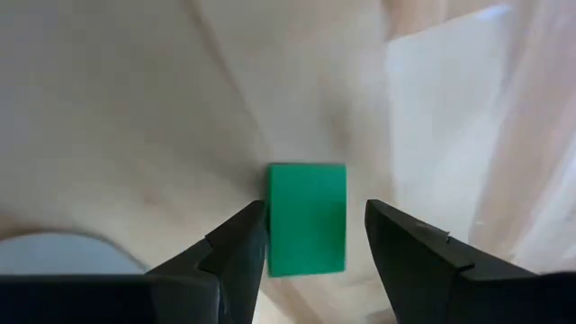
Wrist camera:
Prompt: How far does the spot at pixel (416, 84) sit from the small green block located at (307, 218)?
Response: 0.061 m

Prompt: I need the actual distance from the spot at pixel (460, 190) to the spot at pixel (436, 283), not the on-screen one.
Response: 0.094 m

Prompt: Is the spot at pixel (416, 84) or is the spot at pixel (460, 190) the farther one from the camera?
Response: the spot at pixel (460, 190)

